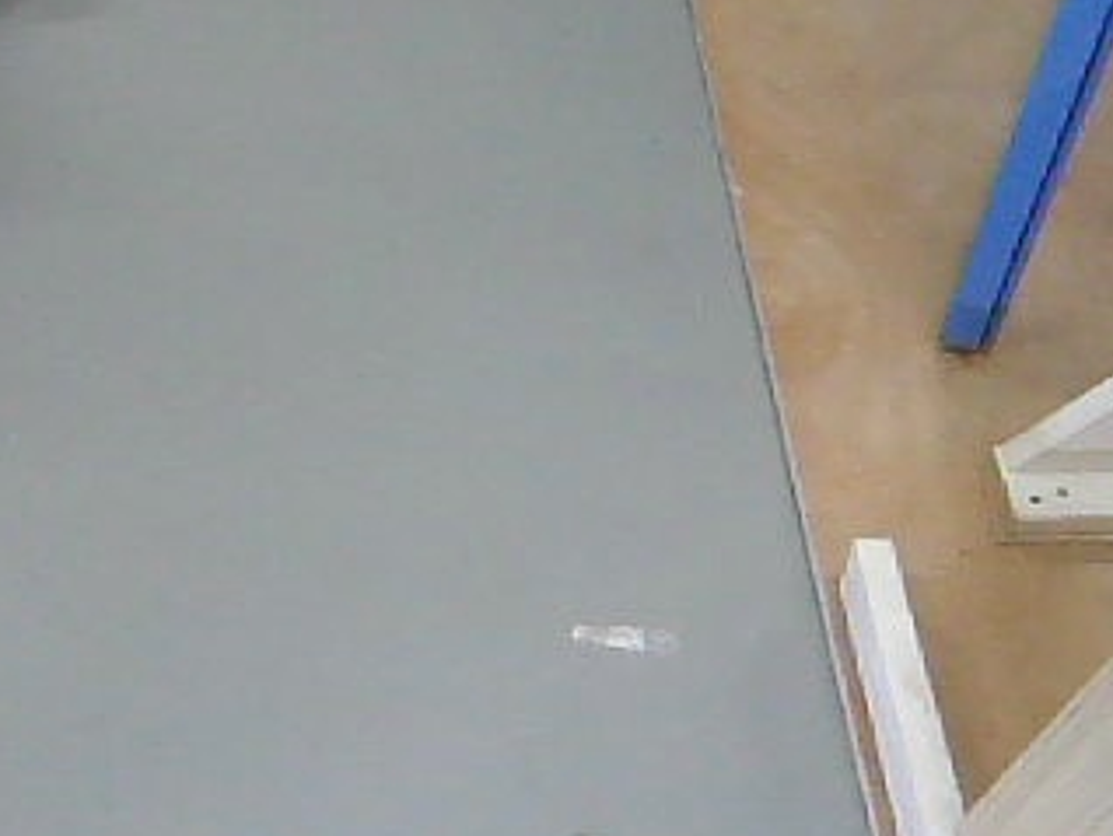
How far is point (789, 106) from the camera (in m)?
1.91
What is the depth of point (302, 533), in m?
1.56
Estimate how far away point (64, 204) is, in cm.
184.0
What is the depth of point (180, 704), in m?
1.45
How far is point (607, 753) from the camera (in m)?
1.41
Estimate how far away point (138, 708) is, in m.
1.45
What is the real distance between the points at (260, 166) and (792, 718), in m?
0.84
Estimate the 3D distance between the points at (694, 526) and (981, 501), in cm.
25.8
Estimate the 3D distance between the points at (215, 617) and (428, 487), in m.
0.23
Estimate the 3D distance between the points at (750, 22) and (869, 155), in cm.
25.2
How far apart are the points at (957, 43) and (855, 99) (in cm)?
16.3
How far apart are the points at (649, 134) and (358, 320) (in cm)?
41.9
